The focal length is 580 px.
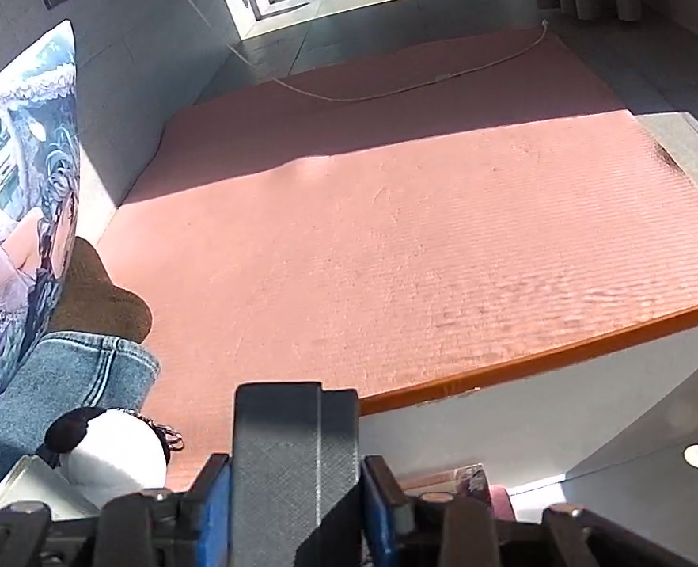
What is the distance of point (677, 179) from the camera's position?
0.539 metres

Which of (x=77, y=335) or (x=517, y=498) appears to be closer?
(x=517, y=498)

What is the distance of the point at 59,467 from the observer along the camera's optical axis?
36.5cm

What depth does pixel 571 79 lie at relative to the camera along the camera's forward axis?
781 millimetres

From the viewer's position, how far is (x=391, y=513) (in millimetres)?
99

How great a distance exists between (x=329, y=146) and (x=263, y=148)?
0.117 metres

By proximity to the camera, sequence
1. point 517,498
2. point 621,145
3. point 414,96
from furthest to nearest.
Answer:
1. point 414,96
2. point 621,145
3. point 517,498

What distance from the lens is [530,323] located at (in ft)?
1.482

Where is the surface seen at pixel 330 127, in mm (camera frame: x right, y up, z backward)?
(-25, 229, -850)

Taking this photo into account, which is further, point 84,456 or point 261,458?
point 84,456

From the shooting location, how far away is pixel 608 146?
2.031ft

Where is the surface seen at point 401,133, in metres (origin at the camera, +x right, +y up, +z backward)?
(0.072, 0.200, -0.774)

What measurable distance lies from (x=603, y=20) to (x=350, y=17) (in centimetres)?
73.6

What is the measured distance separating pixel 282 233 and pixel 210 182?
0.753ft

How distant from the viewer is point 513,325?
455mm

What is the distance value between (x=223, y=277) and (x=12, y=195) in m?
0.277

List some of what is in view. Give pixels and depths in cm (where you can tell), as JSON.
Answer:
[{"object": "black box", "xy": [297, 469], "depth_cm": 12.8}, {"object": "white cable", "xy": [388, 93]}, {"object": "container", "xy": [585, 340]}]

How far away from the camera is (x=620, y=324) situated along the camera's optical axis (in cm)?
42.1
